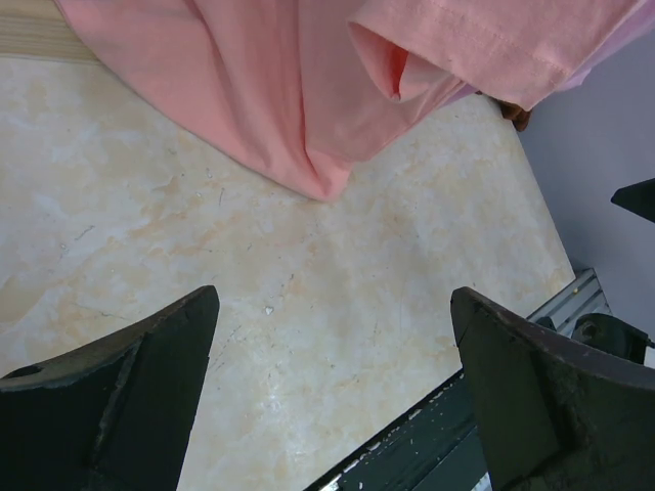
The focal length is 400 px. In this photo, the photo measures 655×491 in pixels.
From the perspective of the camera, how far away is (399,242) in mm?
509

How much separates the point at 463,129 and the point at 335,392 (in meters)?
0.467

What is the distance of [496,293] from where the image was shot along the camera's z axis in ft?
1.948

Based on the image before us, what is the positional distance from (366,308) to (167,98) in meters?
0.300

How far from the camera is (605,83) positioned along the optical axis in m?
0.674

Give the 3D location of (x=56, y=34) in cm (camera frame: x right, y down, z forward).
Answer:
(-22.3, -17.1, 32.0)

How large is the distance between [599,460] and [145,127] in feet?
1.316

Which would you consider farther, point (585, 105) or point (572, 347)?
point (585, 105)

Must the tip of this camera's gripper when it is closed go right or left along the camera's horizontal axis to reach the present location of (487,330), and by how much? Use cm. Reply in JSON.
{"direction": "right", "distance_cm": 4.3}

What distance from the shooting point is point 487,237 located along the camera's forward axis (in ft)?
2.015

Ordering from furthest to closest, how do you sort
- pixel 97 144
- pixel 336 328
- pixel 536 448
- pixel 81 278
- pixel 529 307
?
pixel 529 307
pixel 336 328
pixel 97 144
pixel 81 278
pixel 536 448

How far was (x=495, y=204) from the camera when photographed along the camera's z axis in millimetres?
650

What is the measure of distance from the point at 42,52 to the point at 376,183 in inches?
14.12

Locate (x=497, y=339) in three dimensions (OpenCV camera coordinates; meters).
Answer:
(0.044, 0.025, 0.107)

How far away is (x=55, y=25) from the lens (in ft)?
1.020

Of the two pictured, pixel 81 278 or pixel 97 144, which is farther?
pixel 97 144

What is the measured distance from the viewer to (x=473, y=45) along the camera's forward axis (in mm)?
212

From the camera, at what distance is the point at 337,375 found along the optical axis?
41.4 cm

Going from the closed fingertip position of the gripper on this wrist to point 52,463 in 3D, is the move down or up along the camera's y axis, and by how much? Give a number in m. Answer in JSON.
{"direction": "down", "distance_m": 0.017}

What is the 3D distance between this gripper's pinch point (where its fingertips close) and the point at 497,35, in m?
0.168

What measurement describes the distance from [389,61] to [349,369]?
0.994ft

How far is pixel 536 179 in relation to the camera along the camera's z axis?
0.786m

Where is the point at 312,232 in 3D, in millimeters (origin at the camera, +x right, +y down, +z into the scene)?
(-22, -15, 441)

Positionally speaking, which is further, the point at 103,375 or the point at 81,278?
the point at 81,278

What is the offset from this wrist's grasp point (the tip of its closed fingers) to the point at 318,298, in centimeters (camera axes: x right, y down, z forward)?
(-1.6, 3.6, 27.6)

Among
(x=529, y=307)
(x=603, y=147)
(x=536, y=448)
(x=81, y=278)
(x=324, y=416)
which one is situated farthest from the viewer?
(x=603, y=147)

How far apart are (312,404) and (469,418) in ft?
0.735
